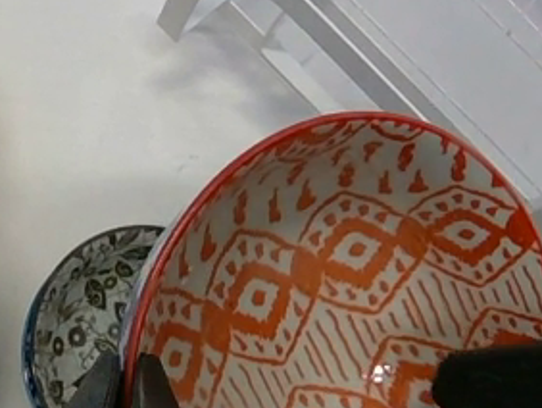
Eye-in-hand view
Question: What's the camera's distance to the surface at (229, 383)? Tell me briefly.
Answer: The depth of the surface at (229, 383) is 20.0 cm.

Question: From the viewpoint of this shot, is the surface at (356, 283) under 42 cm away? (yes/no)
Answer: Yes.

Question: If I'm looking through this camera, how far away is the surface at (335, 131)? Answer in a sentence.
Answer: In camera coordinates, the surface at (335, 131) has a depth of 17.2 cm.

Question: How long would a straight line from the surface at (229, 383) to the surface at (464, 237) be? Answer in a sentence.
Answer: The distance of the surface at (229, 383) from the surface at (464, 237) is about 7.1 cm.

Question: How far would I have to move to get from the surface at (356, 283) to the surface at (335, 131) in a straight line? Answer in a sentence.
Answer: Measured in 3D, the distance from the surface at (356, 283) to the surface at (335, 131) is 5.7 cm.

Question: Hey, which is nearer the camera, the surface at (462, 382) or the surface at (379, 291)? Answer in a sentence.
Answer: Out of the surface at (462, 382) and the surface at (379, 291), closest to the camera is the surface at (462, 382).

